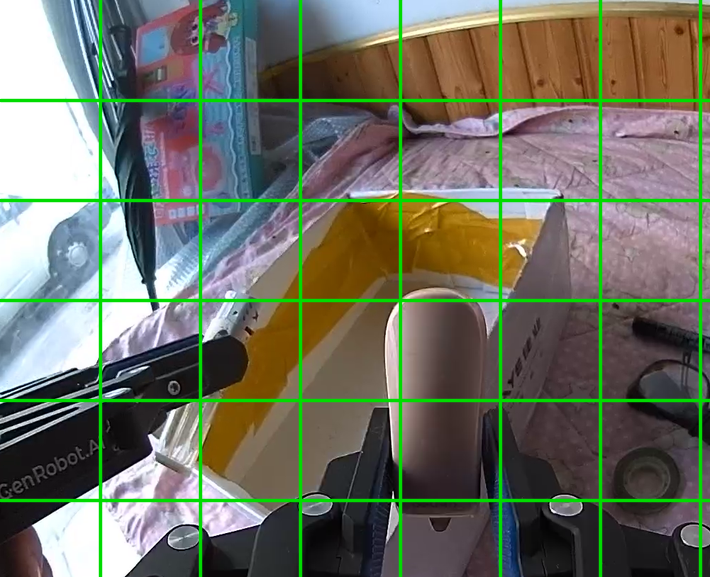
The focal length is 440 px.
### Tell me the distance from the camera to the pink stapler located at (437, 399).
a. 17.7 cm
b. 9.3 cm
b

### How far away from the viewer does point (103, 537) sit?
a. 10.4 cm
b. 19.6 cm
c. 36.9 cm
c

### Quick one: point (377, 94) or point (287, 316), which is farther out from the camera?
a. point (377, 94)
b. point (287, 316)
a

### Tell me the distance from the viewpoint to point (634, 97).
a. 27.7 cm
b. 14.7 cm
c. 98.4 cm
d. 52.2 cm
d

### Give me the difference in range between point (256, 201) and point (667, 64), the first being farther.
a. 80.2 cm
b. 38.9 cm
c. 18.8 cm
b

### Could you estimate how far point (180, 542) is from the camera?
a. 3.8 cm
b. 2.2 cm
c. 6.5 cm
c

